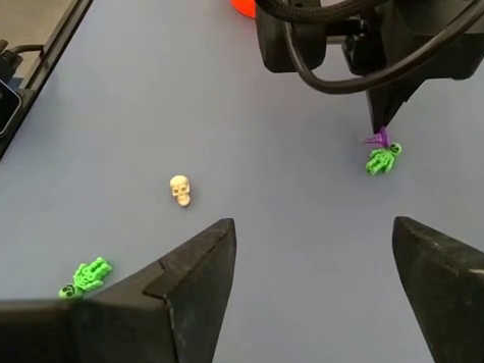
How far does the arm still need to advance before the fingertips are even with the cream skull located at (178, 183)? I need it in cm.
14.5 cm
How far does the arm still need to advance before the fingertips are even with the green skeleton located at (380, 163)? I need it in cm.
16.4 cm
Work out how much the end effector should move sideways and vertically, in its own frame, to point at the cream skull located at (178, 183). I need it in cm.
left by 9.3 cm and down by 3.5 cm
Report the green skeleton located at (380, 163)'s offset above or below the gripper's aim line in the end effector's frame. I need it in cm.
down by 2.5 cm
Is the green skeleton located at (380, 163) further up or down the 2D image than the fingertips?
up
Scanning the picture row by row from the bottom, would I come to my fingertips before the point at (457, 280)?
no
